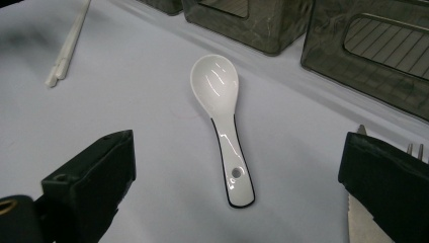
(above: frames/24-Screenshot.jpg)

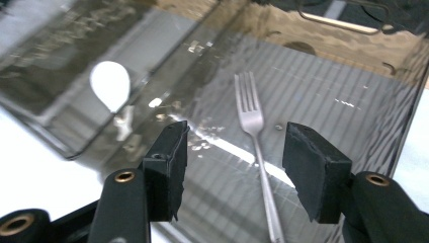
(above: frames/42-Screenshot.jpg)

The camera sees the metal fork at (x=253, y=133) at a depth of 22.1 centimetres.
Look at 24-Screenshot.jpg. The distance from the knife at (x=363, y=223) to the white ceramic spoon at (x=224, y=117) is 11.5 centimetres.
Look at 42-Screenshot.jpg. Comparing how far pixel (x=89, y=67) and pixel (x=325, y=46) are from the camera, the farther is pixel (x=89, y=67).
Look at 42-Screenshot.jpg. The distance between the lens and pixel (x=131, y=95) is 17.5 centimetres.
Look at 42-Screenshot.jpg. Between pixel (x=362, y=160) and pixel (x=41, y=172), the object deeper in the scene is pixel (x=41, y=172).
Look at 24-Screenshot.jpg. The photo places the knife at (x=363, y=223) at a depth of 12.2 centimetres.
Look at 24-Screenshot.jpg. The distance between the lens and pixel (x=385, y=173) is 6.6 centimetres.
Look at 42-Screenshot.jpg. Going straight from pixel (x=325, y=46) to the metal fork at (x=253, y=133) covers 13.6 centimetres.
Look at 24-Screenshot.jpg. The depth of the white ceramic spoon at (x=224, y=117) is 18.5 centimetres.
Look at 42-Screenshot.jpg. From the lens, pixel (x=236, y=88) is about 25.0 centimetres away.
